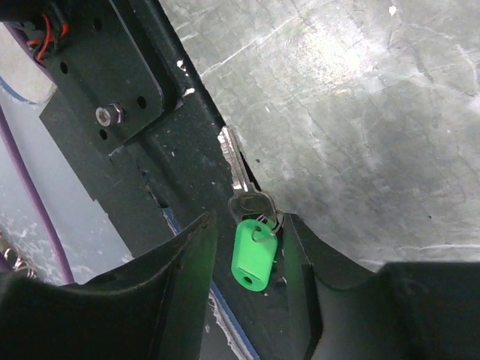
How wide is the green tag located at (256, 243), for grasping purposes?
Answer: Something like 2.2 centimetres.
